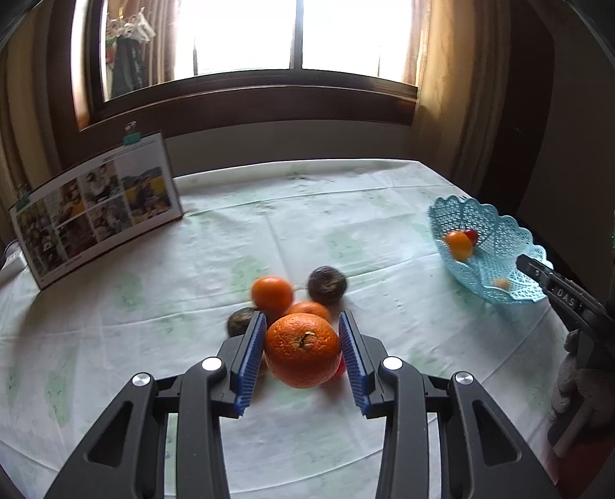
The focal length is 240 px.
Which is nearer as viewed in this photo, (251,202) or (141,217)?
(141,217)

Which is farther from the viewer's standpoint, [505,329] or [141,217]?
[141,217]

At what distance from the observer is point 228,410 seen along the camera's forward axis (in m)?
0.060

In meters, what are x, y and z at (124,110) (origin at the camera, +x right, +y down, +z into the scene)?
(-0.588, -0.457, 0.525)

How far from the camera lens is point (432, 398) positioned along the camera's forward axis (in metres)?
0.061

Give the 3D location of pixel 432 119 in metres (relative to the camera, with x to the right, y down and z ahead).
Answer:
(0.497, -0.515, 0.771)

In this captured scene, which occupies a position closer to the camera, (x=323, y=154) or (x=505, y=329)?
(x=505, y=329)

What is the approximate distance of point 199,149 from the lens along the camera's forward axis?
63.3cm

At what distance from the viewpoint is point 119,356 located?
0.168m

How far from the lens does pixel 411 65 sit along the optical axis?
2.494ft

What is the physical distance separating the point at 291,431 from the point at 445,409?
0.132m

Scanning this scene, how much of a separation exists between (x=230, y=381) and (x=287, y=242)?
0.813 ft

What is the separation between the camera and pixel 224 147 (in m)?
0.658

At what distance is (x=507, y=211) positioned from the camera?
1.660 metres

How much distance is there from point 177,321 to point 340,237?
0.738 ft

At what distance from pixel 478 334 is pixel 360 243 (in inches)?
7.56

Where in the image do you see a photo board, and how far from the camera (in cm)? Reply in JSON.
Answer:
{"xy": [94, 208], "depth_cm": 24.9}

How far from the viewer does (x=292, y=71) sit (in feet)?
2.199
